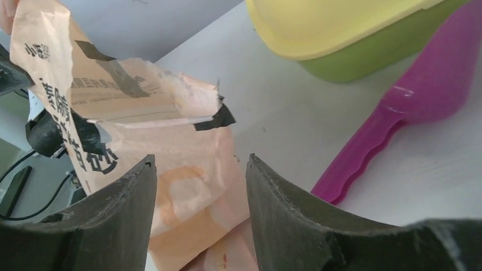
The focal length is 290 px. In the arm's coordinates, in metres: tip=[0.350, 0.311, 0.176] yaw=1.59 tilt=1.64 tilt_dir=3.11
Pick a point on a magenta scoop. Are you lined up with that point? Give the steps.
Magenta scoop: at (413, 107)
Where the gripper would land if lowered vertically: (318, 257)
Gap right in the picture ≈ 0.118 m
Gap up in the picture ≈ 0.084 m
Picture right, in the arm's axes = (cos(yaw), sin(yaw)) = (cos(1.59), sin(1.59)) = (-0.019, 1.000)
Picture up, in the arm's axes = (-sin(yaw), cos(yaw)) = (-1.000, -0.019)
Move = gap right * picture right + gap up * picture up = 0.118 * (-0.019, 1.000) + 0.084 * (-1.000, -0.019) = (-0.086, 0.116) m
New position = tip + move = (0.350, 0.311) + (-0.086, 0.116) = (0.264, 0.427) m
Length of the move = sqrt((-0.086)^2 + 0.116^2) = 0.144 m
Lined up (within 0.02 m)? 0.144 >= 0.02, so no
